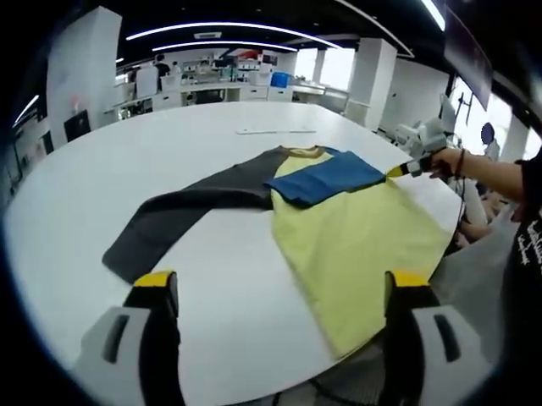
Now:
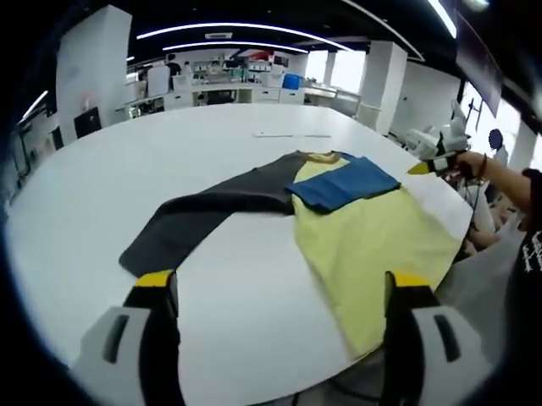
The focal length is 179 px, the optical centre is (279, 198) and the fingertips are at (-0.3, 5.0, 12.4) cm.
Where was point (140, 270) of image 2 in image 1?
[122, 269]
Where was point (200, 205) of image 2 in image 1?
[180, 203]
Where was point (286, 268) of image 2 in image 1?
[263, 263]
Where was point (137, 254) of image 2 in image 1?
[119, 253]
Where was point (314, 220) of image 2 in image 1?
[293, 214]
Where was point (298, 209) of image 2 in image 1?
[276, 204]
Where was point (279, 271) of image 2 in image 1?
[255, 266]
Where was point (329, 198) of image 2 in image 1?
[310, 192]
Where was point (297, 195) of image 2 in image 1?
[276, 190]
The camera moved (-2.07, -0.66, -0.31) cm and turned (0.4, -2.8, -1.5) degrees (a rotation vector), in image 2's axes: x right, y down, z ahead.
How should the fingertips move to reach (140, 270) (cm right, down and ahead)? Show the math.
Same point in image 1: (122, 269)
Lens distortion: too large to triangulate
Depth ~ 16.6 cm
Right of the camera ~ -18.1 cm
Down from the camera ~ 9.4 cm
From the fingertips = (right, down, depth) - fingertips = (-18.1, 9.4, 16.6) - (-0.3, 5.0, 12.4) = (-17.8, 4.4, 4.2) cm
Is that point where the fingertips would close? no
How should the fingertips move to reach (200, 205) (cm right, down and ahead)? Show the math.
Same point in image 1: (180, 203)
Lens distortion: too large to triangulate
Depth ~ 26.1 cm
Right of the camera ~ -12.4 cm
Down from the camera ~ 1.2 cm
From the fingertips = (right, down, depth) - fingertips = (-12.4, 1.2, 26.1) - (-0.3, 5.0, 12.4) = (-12.1, -3.8, 13.7) cm
Is that point where the fingertips would close? no
